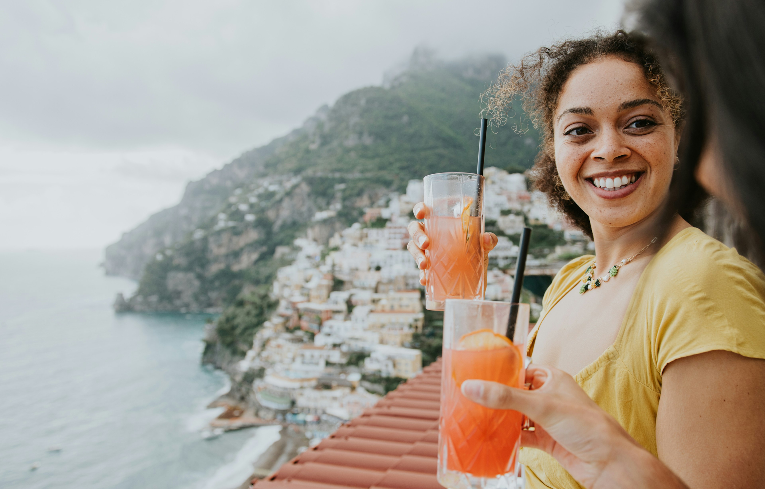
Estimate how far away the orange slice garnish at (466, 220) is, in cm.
109.6
